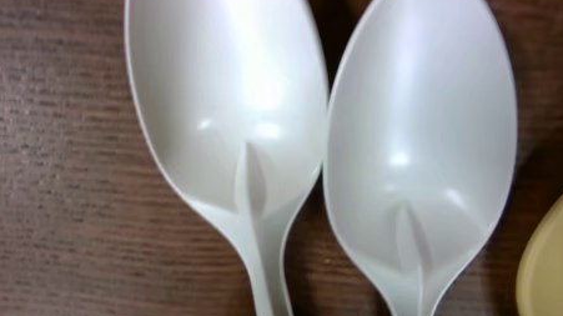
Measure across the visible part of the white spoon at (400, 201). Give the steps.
Real size ~ 3.6 cm
Endpoints: (324, 194), (501, 211)
Size in the image = sqrt((501 - 324)**2 + (211 - 194)**2) = 178 px
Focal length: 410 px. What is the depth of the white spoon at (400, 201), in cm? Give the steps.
Depth = focal length * real size / size in the image = 410 * 3.6 / 178 = 8.3 cm
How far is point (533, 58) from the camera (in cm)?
8.7
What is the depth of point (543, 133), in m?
0.089
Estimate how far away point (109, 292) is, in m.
0.100
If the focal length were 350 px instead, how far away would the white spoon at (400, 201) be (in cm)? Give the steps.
Depth = focal length * real size / size in the image = 350 * 3.6 / 178 = 7.1 cm
